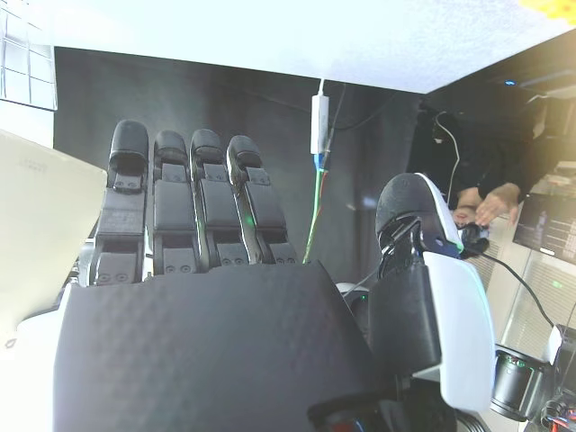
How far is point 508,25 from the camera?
216mm

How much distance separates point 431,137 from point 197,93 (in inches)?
39.32

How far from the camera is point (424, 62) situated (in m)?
0.314

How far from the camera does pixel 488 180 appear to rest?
1.081 metres

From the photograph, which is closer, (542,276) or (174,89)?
(174,89)

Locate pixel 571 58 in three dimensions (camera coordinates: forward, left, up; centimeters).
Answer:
(54.7, -58.4, 35.9)

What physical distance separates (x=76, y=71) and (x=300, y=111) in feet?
1.447

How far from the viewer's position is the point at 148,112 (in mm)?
527

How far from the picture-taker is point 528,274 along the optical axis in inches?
68.38

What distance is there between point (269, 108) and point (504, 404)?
668 mm

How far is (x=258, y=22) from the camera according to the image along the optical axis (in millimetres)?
267

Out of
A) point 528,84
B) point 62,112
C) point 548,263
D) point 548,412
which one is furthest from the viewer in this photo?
point 548,263

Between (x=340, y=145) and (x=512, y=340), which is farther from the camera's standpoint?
(x=512, y=340)

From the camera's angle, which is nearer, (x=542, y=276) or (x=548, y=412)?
(x=548, y=412)

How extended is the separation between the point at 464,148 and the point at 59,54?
1270 millimetres

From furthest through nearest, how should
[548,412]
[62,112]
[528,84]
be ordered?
1. [528,84]
2. [62,112]
3. [548,412]

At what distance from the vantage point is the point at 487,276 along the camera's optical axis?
1992 mm

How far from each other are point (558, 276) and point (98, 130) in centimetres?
224.3

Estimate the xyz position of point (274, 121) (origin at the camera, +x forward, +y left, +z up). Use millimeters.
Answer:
(660, 33, 255)

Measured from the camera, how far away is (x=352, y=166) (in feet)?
2.726

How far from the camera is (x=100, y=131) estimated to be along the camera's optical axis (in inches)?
19.61

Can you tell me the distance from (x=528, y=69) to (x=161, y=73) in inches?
31.94

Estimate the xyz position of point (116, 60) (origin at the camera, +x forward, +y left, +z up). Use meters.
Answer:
(0.473, 0.296, 0.295)
